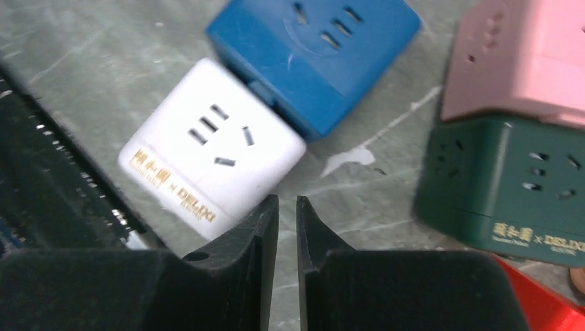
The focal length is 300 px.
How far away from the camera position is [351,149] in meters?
0.18

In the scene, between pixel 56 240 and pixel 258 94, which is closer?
pixel 258 94

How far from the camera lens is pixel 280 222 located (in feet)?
0.60

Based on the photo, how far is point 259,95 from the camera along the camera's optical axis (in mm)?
117

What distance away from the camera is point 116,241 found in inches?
7.18

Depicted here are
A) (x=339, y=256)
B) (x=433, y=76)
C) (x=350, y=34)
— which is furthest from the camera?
(x=433, y=76)

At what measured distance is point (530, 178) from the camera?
0.12 m

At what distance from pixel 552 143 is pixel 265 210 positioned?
118 mm

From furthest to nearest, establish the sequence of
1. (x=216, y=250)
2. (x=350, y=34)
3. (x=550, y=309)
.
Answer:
(x=550, y=309) → (x=350, y=34) → (x=216, y=250)

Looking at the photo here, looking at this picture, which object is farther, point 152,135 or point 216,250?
point 152,135

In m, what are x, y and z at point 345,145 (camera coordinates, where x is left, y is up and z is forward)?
(-0.028, 0.011, 0.176)

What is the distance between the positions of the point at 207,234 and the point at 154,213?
8.1 centimetres

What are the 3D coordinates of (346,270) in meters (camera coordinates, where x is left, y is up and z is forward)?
(-0.005, -0.011, 0.032)

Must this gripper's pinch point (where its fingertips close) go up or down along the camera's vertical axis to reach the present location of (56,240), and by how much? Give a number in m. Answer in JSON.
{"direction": "down", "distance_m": 0.028}

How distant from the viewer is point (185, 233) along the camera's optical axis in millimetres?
183

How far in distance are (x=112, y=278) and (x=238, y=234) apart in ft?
0.20

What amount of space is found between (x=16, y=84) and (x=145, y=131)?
12.0 centimetres

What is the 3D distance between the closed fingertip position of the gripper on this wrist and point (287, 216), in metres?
0.04

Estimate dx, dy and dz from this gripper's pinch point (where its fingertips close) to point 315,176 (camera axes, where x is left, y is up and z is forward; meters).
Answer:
(-0.016, 0.011, 0.029)

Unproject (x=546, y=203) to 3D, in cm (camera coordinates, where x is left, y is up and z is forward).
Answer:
(-10.0, -1.6, 11.9)

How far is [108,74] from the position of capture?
169mm

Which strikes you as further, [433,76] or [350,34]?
[433,76]

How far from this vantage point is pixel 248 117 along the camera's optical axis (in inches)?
4.59

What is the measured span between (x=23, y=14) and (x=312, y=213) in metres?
0.19

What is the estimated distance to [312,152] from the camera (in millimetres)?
176

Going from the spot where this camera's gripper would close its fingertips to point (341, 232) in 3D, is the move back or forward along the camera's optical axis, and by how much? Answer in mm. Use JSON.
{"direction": "forward", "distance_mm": 34}

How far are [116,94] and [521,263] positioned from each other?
0.27 metres
